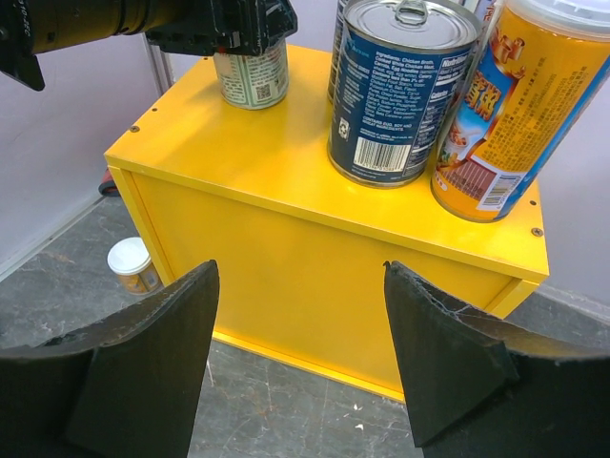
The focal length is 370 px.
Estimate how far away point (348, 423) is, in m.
0.501
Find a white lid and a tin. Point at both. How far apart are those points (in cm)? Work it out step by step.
White lid: pixel (128, 257), depth: about 56.0 cm
Tin: pixel (405, 50), depth: about 20.6 cm
Offset in the image plane: about 35.3 cm
Depth offset = 56.0 - 20.6 = 35.4 cm
Distance = sqrt(offset in the image plane^2 + depth offset^2) = sqrt(35.3^2 + 35.4^2) = 50.0 cm
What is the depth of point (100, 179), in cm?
78.7
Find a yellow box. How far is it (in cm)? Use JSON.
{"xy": [233, 186], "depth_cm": 28.5}
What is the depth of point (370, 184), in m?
0.288
